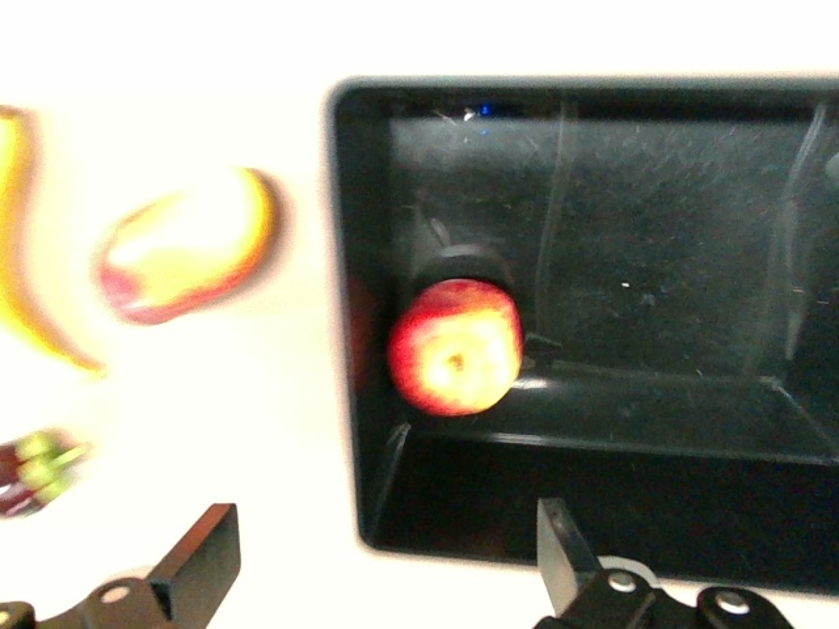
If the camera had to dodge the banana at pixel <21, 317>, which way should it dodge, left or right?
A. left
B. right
B.

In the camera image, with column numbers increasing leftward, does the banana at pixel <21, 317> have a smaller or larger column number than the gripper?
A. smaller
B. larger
B.

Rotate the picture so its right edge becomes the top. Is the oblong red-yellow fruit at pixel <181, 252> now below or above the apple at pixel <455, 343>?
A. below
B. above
A.

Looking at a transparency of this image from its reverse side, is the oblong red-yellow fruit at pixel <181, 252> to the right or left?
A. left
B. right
B.

